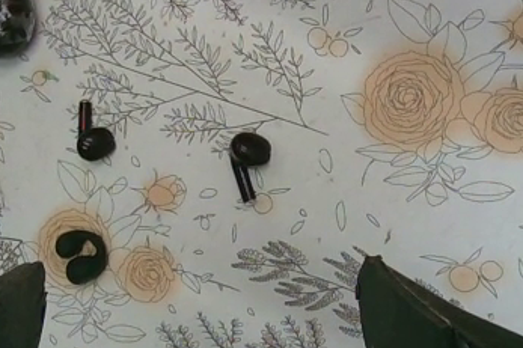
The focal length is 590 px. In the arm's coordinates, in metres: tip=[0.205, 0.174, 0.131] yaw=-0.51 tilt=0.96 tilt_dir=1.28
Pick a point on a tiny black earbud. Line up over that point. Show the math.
Tiny black earbud: at (94, 140)
Where the gripper would land: (286, 257)
Offset right in the image ≈ -0.089 m
Offset up in the image ≈ 0.055 m
Image right, in the arm's axes = (cos(yaw), sin(yaw)) = (cos(-0.51), sin(-0.51)) = (0.873, -0.488)
Image up, in the arm's axes = (-sin(yaw), cos(yaw)) = (0.488, 0.873)
Move = offset right × image right + offset up × image up = -0.089 × (0.873, -0.488) + 0.055 × (0.488, 0.873) = (-0.051, 0.091) m
New position = tip + move = (0.205, 0.174) + (-0.051, 0.091) = (0.154, 0.265) m
Length of the move = √((-0.051)² + 0.091²) = 0.104 m
Lined up already (within 0.02 m)? 0.104 ≥ 0.02, so no
